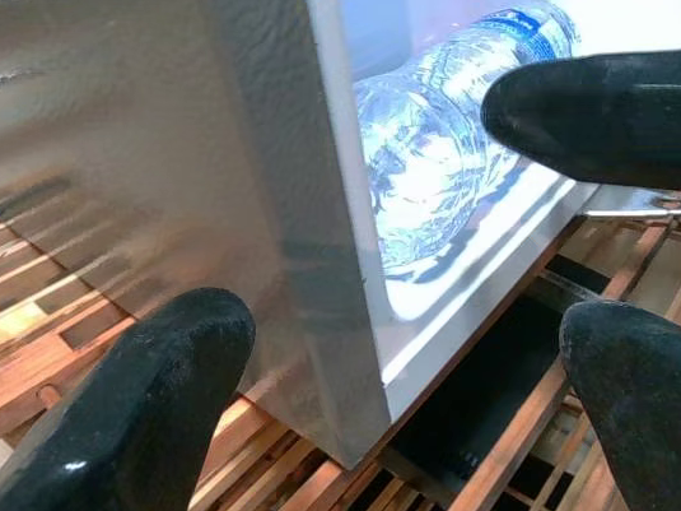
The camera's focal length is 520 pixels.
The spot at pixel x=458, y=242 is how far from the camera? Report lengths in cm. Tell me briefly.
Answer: The depth of the spot at pixel x=458, y=242 is 20.4 centimeters.
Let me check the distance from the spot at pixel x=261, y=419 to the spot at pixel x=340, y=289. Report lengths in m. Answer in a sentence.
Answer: The distance of the spot at pixel x=261, y=419 from the spot at pixel x=340, y=289 is about 0.103 meters.
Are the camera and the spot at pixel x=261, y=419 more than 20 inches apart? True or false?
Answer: False
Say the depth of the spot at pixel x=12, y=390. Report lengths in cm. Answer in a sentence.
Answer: The range from the camera to the spot at pixel x=12, y=390 is 23.2 centimeters.
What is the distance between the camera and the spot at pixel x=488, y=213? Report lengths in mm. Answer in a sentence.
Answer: The spot at pixel x=488, y=213 has a depth from the camera of 216 millimeters.
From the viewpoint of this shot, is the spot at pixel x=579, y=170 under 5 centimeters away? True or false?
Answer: False
